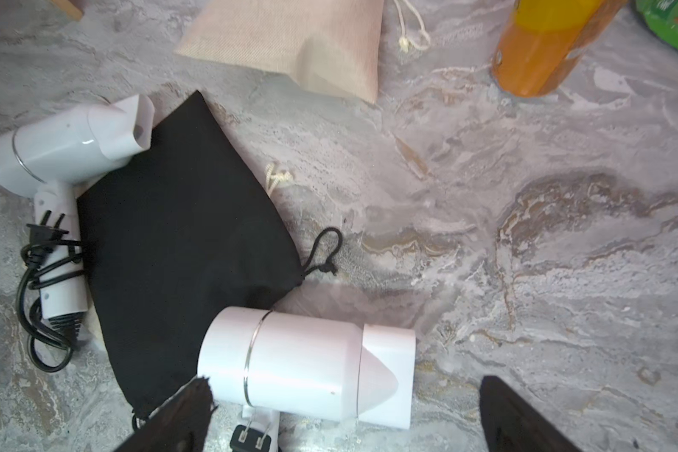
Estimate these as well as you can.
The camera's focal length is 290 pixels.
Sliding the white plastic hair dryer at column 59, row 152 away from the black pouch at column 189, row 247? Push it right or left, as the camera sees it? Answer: left
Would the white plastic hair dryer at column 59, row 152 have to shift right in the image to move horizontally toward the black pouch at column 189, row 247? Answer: yes
